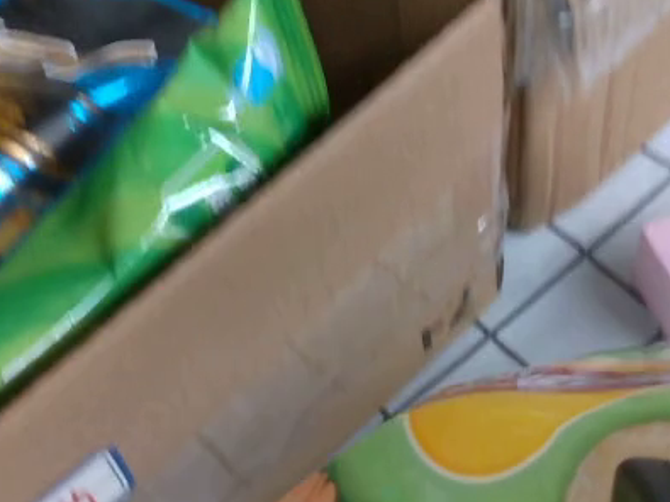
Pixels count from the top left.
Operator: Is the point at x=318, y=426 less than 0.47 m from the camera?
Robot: yes
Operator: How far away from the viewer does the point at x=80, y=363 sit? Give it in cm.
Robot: 21.8 cm
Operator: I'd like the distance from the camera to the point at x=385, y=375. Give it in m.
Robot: 0.352 m
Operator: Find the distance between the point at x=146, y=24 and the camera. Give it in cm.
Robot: 29.7 cm
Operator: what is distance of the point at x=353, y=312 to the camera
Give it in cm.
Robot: 30.0 cm
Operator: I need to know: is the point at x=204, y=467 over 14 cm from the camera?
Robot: yes
